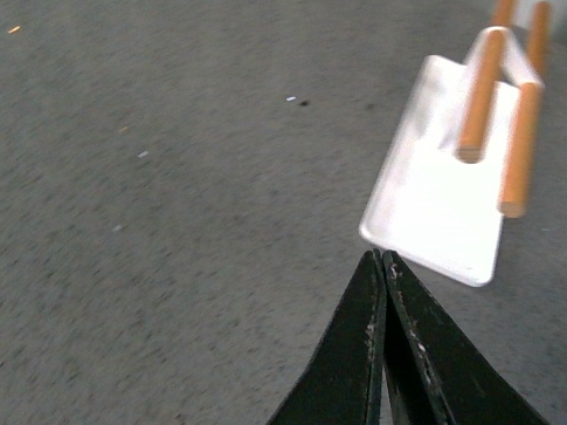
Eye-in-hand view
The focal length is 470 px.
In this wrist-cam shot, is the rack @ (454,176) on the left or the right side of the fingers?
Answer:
Right
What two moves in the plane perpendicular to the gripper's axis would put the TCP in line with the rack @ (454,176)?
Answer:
Right by 10.2 centimeters, then down by 14.4 centimeters
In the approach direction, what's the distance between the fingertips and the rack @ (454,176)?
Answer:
28.2 centimeters
